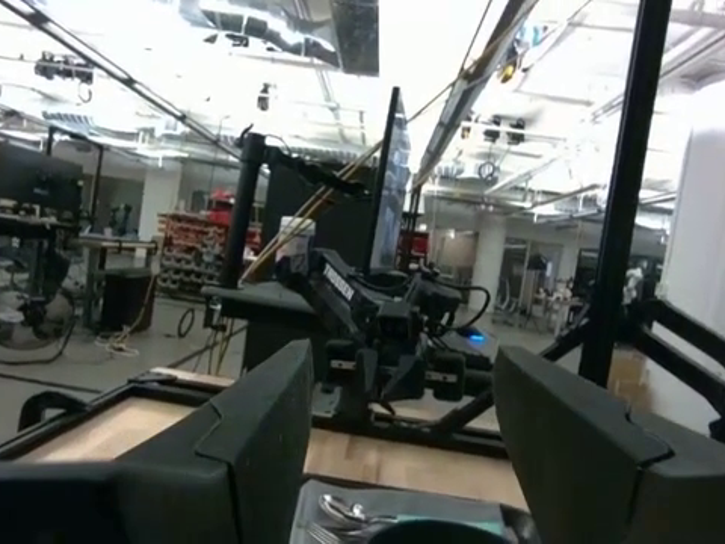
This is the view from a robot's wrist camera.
Find the depth of pixel x=156, y=38. Measure in m. Number only.
4.46
What is the distance between pixel x=117, y=121 and pixel x=709, y=112, measured point to point, in m? Number only.
5.61
what's the real distance pixel x=160, y=206 to pixel x=478, y=171
Measure in m. Number only.
3.50
From this vantage point, how far off is pixel x=709, y=112, in m? Number only.
3.78
Camera-to-pixel x=485, y=470 range, in m? Number only.
0.74
How long would a straight line from pixel x=485, y=470 to pixel x=156, y=38 be, in m? Number only.
4.91
Estimate the camera's range to pixel x=478, y=171. Measure in m. Number only.
5.23
Please verify whether the lens is less than 10 m from pixel x=117, y=121. (Y/N)
Y
